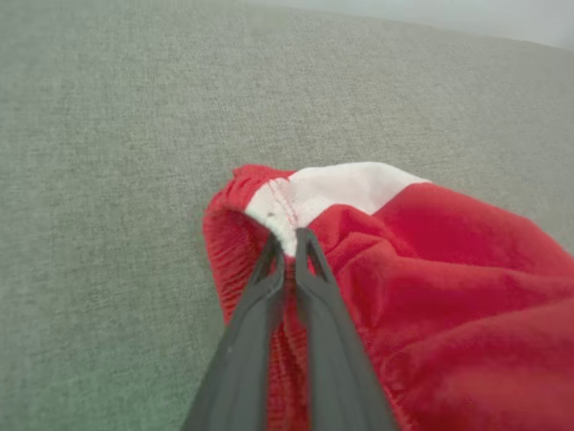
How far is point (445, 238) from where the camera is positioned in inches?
5.26

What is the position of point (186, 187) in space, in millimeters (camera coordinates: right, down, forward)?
(-41, -12, 124)

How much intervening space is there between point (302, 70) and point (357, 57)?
2.08 inches

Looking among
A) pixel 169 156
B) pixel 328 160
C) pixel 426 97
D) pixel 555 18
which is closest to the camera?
pixel 169 156

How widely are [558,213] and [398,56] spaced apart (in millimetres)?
162

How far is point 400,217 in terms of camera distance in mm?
140

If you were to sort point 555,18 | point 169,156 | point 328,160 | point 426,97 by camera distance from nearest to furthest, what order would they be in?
point 169,156 → point 328,160 → point 426,97 → point 555,18

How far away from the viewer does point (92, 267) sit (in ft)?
0.330

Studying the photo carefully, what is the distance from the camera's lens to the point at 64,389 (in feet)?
0.278

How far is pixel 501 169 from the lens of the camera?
0.667 ft

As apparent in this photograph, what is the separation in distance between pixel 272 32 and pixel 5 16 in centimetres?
13.7

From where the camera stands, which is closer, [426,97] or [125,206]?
[125,206]

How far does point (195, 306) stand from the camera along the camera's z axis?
0.106 metres

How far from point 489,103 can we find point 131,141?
262 mm

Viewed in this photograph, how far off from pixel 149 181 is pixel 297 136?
0.245ft

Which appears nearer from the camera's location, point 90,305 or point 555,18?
point 90,305

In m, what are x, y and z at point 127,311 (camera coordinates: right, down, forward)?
(-0.054, 0.032, 0.099)

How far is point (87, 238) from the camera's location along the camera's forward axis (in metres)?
0.104

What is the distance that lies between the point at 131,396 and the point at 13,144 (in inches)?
4.01

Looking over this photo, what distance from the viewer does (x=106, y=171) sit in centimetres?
11.6

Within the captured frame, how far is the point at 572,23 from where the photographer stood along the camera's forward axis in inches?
18.03

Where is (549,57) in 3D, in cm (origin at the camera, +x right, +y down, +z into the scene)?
(30.8, -18.7, 34.2)

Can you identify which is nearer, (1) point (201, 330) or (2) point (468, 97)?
(1) point (201, 330)
